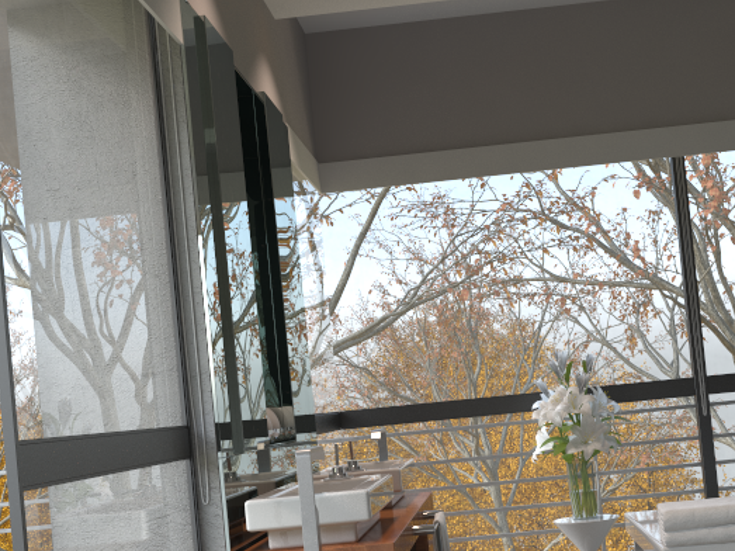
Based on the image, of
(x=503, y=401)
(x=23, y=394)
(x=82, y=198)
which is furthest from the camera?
(x=503, y=401)

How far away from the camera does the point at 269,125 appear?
4.83 m

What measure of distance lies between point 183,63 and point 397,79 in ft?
9.34

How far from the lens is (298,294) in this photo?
16.7ft

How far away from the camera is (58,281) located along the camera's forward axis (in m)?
4.97

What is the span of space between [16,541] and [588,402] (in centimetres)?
365

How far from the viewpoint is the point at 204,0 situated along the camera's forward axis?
13.3ft

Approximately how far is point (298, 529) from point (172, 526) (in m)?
1.24

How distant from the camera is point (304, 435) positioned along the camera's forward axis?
15.9 feet

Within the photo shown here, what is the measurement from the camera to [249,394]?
3893 mm

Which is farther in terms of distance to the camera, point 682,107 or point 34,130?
point 682,107

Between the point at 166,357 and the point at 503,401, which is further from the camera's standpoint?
the point at 503,401

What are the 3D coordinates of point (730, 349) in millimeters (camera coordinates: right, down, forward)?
(5240, 1060, 17711)

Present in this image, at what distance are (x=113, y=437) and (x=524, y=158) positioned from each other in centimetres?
379

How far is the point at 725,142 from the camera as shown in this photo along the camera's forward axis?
614 centimetres

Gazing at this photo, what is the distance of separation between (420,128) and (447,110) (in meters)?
0.16

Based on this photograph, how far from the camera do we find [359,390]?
36.1 m

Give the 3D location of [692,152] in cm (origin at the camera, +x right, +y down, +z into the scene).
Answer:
(161, -61, 616)

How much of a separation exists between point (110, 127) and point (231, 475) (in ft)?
7.57

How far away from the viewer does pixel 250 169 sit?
4.78 meters

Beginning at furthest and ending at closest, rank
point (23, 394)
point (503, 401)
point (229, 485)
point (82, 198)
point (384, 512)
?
point (503, 401)
point (82, 198)
point (384, 512)
point (229, 485)
point (23, 394)

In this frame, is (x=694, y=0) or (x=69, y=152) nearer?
(x=69, y=152)

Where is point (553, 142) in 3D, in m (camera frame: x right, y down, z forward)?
(0.93, -0.66, 6.24)
